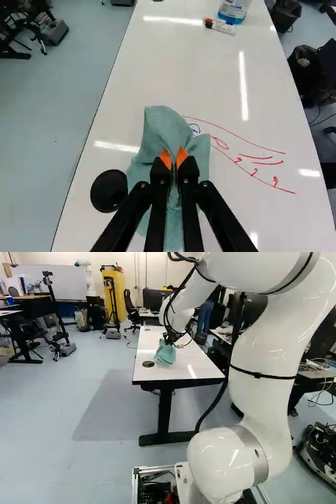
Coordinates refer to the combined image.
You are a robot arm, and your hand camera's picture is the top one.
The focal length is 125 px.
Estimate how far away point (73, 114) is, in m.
1.240
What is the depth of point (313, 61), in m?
0.898
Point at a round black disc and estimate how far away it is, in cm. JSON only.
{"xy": [108, 192], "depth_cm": 27.5}
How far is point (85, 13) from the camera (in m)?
1.909
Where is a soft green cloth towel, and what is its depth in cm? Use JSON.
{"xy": [162, 125], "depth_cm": 18.7}
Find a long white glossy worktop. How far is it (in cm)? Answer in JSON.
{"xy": [158, 69], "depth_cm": 41.6}
